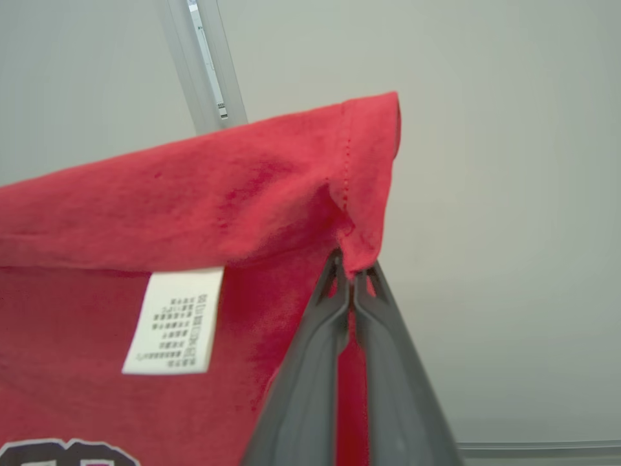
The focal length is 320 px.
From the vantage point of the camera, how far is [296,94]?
1.458ft

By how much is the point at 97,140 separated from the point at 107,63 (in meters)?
0.121

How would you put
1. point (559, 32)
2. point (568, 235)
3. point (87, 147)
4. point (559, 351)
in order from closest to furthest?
point (559, 32), point (568, 235), point (559, 351), point (87, 147)

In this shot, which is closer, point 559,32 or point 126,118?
point 559,32

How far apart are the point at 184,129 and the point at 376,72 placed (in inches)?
11.66

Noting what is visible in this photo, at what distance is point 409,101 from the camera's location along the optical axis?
41.3 centimetres

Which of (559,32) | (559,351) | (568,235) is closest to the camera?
(559,32)

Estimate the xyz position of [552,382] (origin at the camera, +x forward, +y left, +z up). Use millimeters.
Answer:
(510, -420, -262)

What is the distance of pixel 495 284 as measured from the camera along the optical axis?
0.473 m

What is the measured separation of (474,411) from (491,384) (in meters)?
0.072

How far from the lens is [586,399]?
50.7 cm

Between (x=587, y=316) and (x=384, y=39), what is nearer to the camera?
(x=384, y=39)

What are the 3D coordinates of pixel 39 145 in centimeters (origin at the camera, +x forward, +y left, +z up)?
(56.8, 45.8, 14.7)

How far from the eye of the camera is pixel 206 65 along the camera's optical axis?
46.2 centimetres

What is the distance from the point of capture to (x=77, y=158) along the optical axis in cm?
55.4

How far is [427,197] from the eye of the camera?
45.1cm

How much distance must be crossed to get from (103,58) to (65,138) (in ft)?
0.502

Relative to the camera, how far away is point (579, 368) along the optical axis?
490 mm

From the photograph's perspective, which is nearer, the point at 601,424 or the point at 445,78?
the point at 445,78

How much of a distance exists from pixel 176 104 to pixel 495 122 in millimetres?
455

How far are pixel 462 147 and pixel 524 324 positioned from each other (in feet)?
1.011

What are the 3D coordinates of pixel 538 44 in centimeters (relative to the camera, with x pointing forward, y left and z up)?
(35.6, -27.7, 23.0)

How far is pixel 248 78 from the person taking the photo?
454mm
